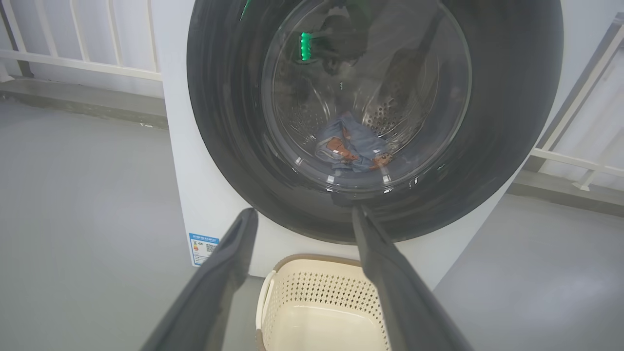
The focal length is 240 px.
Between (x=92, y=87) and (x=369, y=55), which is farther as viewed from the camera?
(x=92, y=87)

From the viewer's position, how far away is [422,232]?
40.4 centimetres

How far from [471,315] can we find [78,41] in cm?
184.4

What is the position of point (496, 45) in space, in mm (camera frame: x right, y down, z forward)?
(216, -172, 273)

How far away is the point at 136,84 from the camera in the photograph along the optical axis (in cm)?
116.2

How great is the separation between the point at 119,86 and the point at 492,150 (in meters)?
1.582

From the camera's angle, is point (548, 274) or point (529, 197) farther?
point (529, 197)

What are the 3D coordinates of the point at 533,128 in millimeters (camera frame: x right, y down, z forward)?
(286, -80, 302)

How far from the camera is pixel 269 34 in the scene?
0.311 metres

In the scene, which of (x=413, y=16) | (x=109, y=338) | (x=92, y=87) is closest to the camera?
(x=413, y=16)

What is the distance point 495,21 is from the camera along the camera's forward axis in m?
0.260

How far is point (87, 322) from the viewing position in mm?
441

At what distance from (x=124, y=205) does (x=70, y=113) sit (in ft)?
2.956

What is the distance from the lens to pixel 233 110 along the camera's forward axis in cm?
34.6

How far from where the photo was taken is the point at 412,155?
387 millimetres

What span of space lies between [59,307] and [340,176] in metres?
0.630

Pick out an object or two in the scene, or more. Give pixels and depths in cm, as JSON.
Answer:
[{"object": "white railing", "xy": [78, 64], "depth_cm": 105.8}]

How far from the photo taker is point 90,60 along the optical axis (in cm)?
105.4
